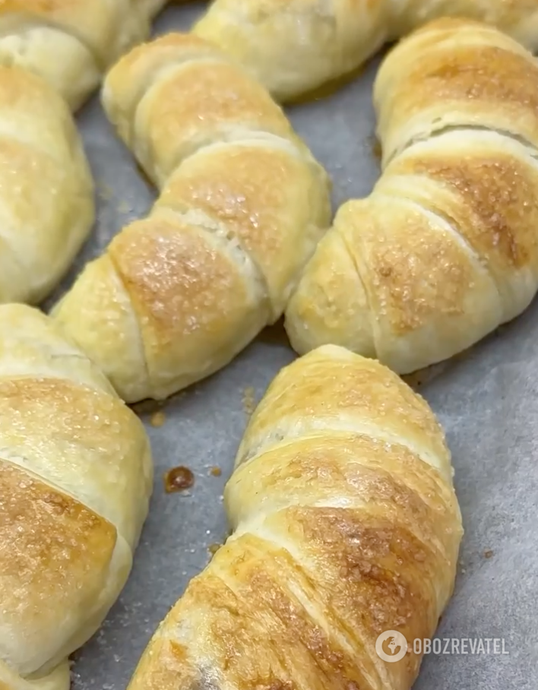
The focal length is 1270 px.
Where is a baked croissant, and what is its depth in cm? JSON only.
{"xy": [195, 223], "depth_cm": 35.1}
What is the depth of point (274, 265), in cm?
34.9
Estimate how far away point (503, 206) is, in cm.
34.6
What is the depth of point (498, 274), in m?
0.346
